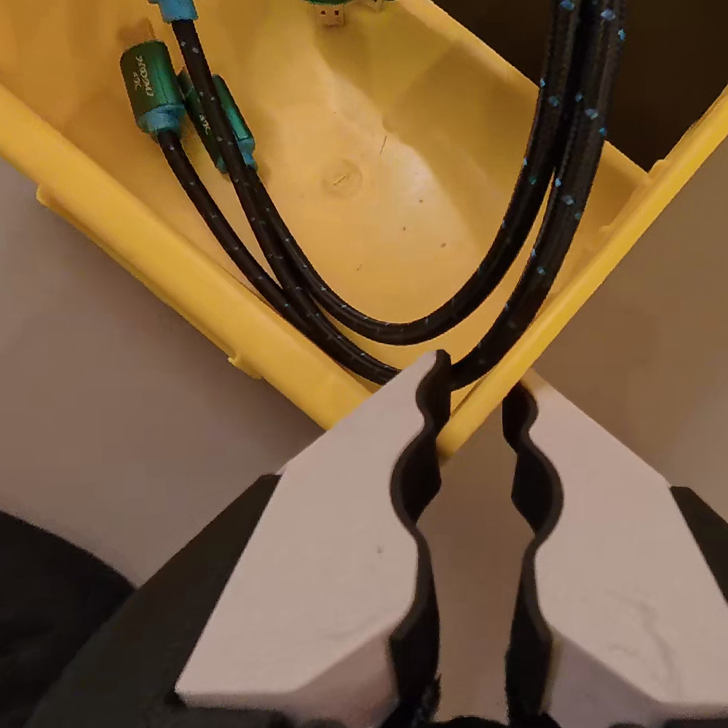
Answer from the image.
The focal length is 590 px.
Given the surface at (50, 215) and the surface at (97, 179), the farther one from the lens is the surface at (50, 215).
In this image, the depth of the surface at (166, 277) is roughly eighteen centimetres.
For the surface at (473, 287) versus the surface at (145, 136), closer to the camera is the surface at (473, 287).
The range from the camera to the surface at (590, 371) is twenty-one centimetres.
